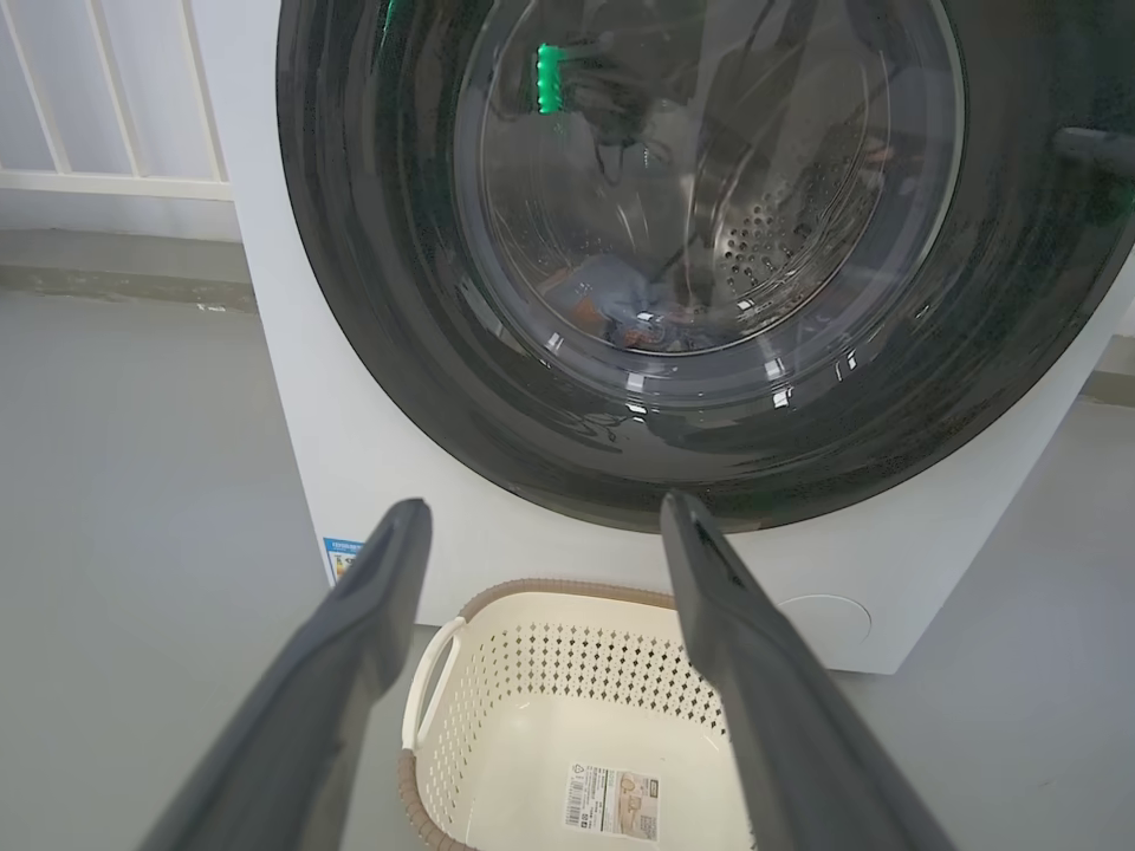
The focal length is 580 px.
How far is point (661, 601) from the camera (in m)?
0.482
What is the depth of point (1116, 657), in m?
0.602
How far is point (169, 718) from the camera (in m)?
0.500
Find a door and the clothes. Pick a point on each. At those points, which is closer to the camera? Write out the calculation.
Door: at (376, 296), depth ~ 35.5 cm
Clothes: at (622, 314), depth ~ 40.1 cm
Depths: 35.5 < 40.1
Closer to the camera: door
